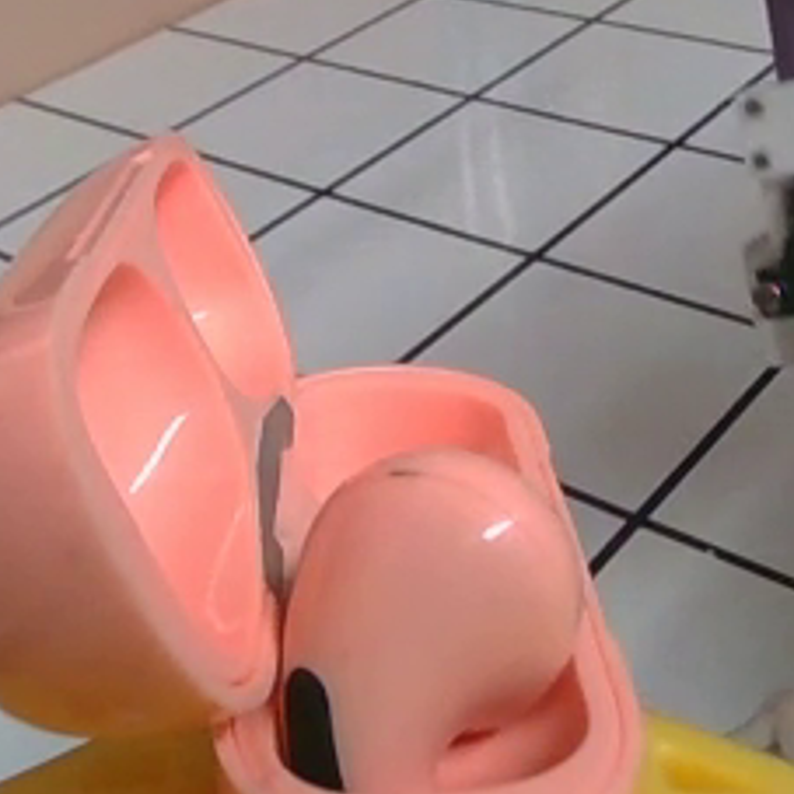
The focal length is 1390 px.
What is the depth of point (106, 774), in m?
0.076
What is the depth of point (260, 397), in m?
0.096
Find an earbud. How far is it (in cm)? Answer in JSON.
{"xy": [431, 627], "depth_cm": 6.7}
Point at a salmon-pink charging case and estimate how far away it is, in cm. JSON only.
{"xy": [89, 477], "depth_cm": 5.8}
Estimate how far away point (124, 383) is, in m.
0.074
